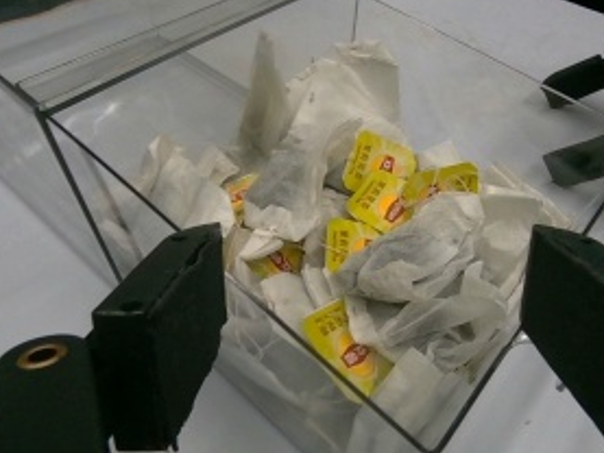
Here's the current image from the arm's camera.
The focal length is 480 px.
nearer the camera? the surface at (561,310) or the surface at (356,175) surface at (561,310)
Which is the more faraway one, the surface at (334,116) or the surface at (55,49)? surface at (55,49)
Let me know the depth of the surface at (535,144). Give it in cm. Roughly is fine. 20
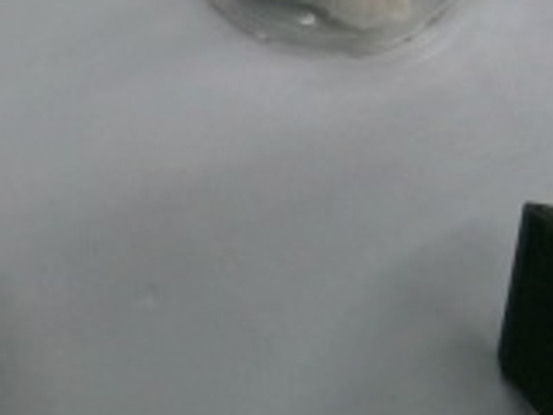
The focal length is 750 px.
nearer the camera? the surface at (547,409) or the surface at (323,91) surface at (547,409)
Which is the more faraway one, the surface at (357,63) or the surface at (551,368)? surface at (357,63)
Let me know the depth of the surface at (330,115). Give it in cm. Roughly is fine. 13
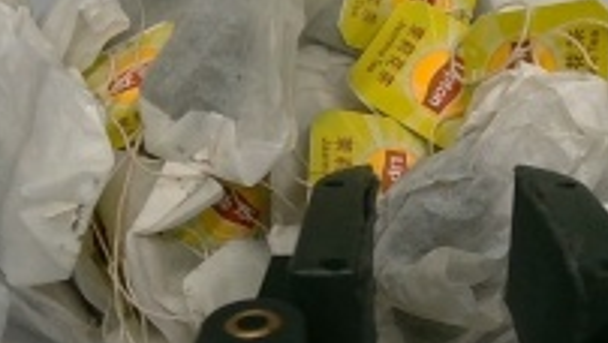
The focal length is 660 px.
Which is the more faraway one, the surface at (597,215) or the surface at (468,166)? surface at (468,166)
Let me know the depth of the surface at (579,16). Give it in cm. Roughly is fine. 12
